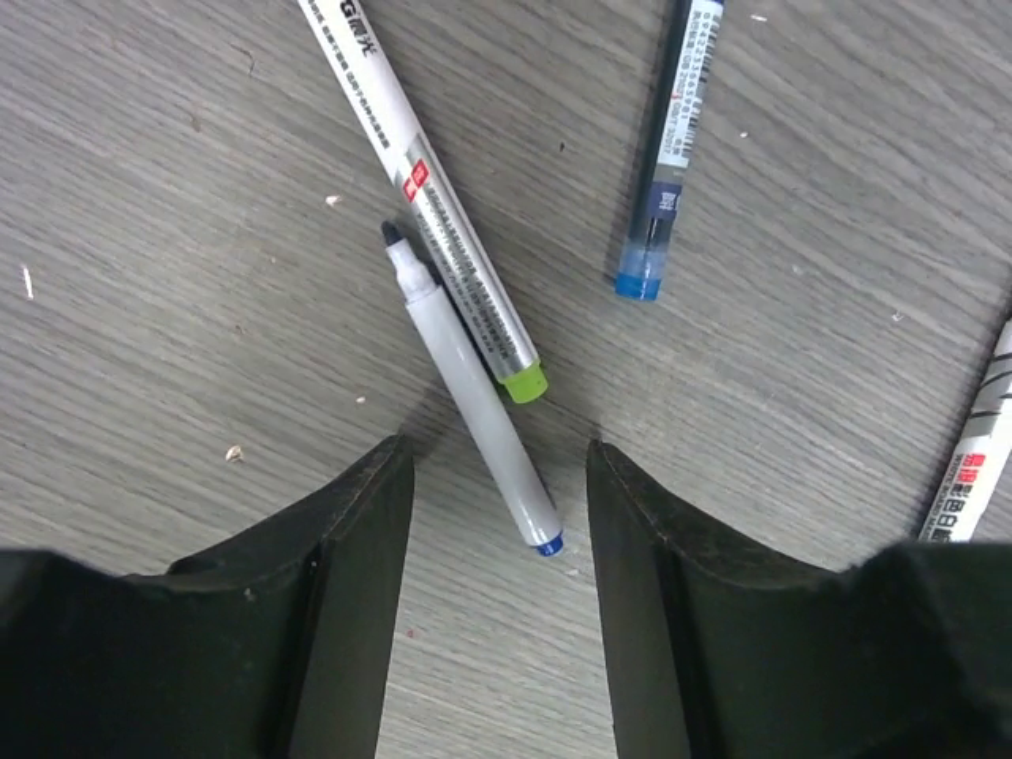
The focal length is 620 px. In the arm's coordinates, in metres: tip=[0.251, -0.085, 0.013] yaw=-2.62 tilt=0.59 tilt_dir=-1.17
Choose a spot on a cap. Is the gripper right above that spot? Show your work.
Cap: pixel (525, 386)
Where the gripper would land: (497, 452)
Offset right in the image ≈ 0.006 m
Offset up in the image ≈ 0.018 m
Image right, in the arm's axes = (cos(yaw), sin(yaw)) = (cos(-2.62), sin(-2.62)) = (-0.867, -0.498)
Image up, in the arm's axes = (-sin(yaw), cos(yaw)) = (0.498, -0.867)
Move = offset right × image right + offset up × image up = 0.006 × (-0.867, -0.498) + 0.018 × (0.498, -0.867) = (0.004, -0.019) m
Target = tip + move = (0.251, -0.085) + (0.004, -0.019) = (0.255, -0.104) m
Length of the move = √(0.004² + (-0.019)²) = 0.019 m
Lined up (within 0.02 m)? 0.019 < 0.02, so yes
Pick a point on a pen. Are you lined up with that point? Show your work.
Pen: pixel (690, 40)
Where the gripper would land: (497, 452)
Offset right in the image ≈ 0.036 m
Offset up in the image ≈ 0.088 m
Image right, in the arm's axes = (cos(yaw), sin(yaw)) = (cos(-2.62), sin(-2.62)) = (-0.867, -0.498)
Image up, in the arm's axes = (-sin(yaw), cos(yaw)) = (0.498, -0.867)
Move = offset right × image right + offset up × image up = 0.036 × (-0.867, -0.498) + 0.088 × (0.498, -0.867) = (0.013, -0.094) m
Target = tip + move = (0.251, -0.085) + (0.013, -0.094) = (0.264, -0.179) m
Length of the move = √(0.013² + (-0.094)²) = 0.095 m
Lined up (within 0.02 m)? 0.095 ≥ 0.02, so no
